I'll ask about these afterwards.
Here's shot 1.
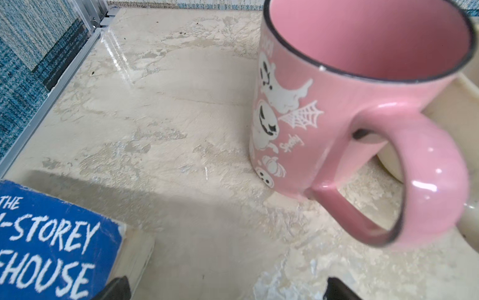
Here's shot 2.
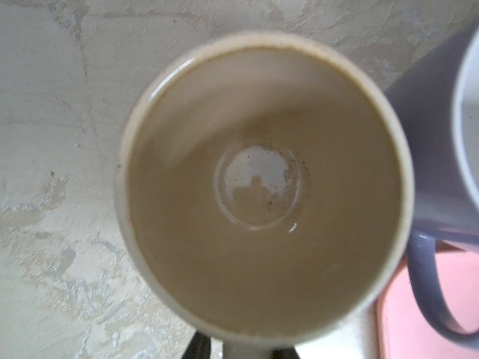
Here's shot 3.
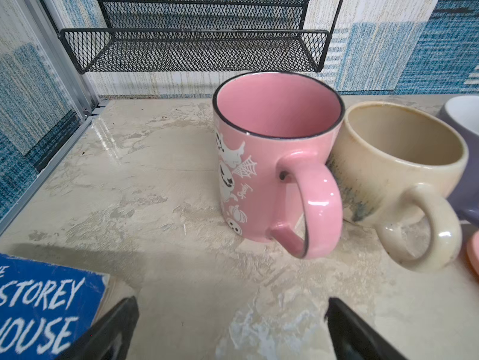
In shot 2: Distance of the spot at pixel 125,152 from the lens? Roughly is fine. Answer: 7cm
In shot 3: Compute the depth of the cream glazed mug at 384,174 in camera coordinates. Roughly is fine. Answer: 15cm
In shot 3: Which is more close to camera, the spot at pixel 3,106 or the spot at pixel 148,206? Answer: the spot at pixel 148,206
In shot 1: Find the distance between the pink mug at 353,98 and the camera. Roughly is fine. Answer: 8cm
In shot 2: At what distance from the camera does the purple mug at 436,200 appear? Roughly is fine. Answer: 8cm
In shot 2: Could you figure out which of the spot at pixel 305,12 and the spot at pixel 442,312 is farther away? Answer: the spot at pixel 305,12
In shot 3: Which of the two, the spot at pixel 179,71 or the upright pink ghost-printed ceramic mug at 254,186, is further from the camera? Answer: the spot at pixel 179,71
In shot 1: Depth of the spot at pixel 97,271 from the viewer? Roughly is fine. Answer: 11cm
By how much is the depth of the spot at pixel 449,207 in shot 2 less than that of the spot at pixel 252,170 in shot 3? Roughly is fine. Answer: 5cm
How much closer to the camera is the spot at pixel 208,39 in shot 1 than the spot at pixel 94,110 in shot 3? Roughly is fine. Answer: 10cm
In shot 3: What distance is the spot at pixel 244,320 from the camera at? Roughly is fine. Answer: 16cm
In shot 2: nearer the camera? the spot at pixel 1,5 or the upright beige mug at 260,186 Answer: the upright beige mug at 260,186
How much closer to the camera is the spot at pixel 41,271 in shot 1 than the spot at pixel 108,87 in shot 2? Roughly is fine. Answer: 5cm
